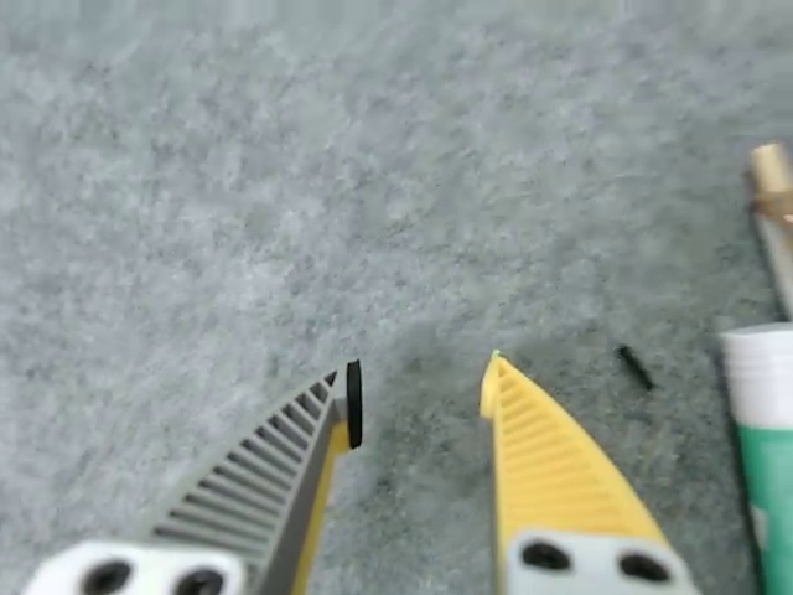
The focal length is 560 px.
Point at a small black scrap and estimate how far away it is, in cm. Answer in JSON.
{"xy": [626, 353], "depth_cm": 13.9}
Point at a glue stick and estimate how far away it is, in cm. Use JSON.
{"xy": [758, 352], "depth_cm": 12.7}
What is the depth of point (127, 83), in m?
0.145
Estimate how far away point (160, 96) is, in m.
0.145
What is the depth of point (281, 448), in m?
0.102
